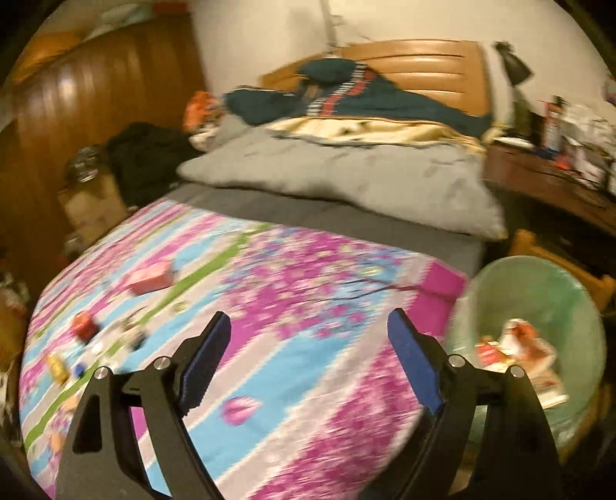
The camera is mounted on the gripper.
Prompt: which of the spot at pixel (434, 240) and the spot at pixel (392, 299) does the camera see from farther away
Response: the spot at pixel (434, 240)

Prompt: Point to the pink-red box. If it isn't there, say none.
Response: (152, 277)

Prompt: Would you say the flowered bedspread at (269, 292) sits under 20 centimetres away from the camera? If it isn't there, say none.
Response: nope

